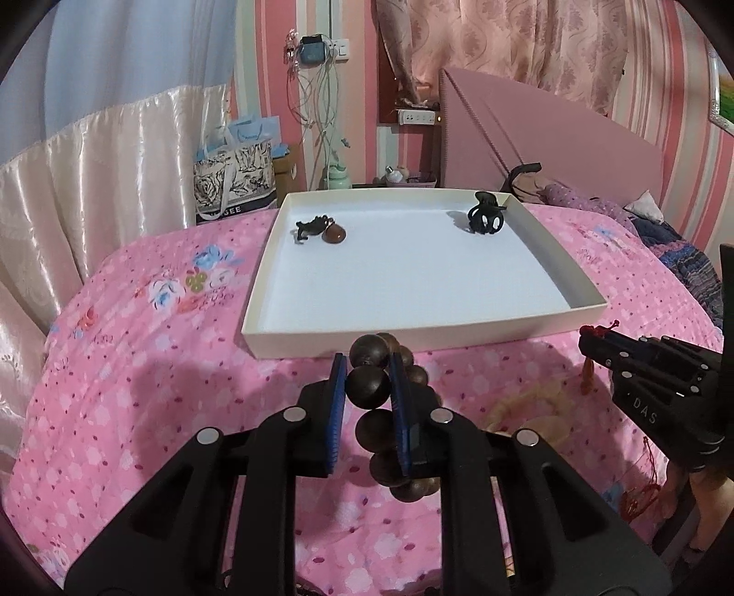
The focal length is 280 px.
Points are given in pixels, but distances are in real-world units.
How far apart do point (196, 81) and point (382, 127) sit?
0.728 meters

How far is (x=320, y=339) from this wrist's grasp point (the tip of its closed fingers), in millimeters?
73

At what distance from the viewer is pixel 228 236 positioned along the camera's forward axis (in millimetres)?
319

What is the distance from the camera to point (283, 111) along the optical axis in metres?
0.882

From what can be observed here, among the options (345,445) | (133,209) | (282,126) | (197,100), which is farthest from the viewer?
(282,126)

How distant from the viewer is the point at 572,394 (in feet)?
0.586

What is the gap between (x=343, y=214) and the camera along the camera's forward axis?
37.7cm

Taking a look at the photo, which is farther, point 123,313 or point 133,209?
point 133,209

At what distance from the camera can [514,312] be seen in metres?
0.248

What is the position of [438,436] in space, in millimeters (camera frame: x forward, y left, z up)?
(69, -20, -40)

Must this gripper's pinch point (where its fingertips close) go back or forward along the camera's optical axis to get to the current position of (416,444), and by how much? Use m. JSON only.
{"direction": "back", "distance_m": 0.063}

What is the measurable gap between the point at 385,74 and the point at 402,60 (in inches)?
3.78

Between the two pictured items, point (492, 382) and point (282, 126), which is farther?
point (282, 126)

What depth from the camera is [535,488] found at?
0.044m

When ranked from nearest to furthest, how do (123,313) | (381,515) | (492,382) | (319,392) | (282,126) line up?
(319,392) < (381,515) < (492,382) < (123,313) < (282,126)

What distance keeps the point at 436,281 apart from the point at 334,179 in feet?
2.880

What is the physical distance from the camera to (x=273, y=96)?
834 mm

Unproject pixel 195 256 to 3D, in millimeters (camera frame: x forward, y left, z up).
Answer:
(280, 196, 41)

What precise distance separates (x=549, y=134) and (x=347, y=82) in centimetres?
91.6

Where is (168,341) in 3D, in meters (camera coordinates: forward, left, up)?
(0.209, 0.180, -0.044)

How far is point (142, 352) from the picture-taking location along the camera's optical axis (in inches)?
7.56

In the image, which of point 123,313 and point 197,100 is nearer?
point 123,313

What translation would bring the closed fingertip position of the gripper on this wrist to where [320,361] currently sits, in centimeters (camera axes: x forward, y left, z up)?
(8.1, 3.5, -1.8)

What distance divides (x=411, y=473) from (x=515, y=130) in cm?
128.4

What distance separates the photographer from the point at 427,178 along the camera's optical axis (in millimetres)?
1112

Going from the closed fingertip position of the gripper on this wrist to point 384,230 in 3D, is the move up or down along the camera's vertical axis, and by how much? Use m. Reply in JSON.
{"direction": "up", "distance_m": 0.112}

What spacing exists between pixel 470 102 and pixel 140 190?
3.589ft
